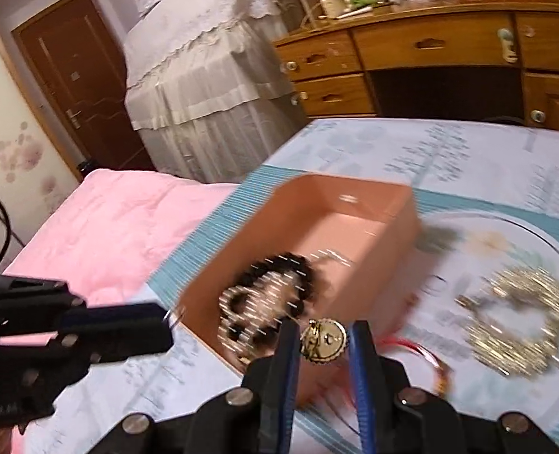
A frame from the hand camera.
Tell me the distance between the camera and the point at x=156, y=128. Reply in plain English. The point at x=156, y=128 has a depth from the camera of 203.4 cm.
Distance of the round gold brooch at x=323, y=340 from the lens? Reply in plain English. The z-distance from the camera to the round gold brooch at x=323, y=340 is 12.2 cm.
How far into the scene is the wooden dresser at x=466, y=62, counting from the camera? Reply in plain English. Seen from the camera, the wooden dresser at x=466, y=62 lies at a depth of 72.9 cm.
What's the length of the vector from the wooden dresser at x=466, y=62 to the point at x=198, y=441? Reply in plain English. The wooden dresser at x=466, y=62 and the point at x=198, y=441 sit about 96.4 cm from each other.
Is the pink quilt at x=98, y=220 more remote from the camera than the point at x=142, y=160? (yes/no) no
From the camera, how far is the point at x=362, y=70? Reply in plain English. The range from the camera to the point at x=362, y=70 is 99.3 cm.
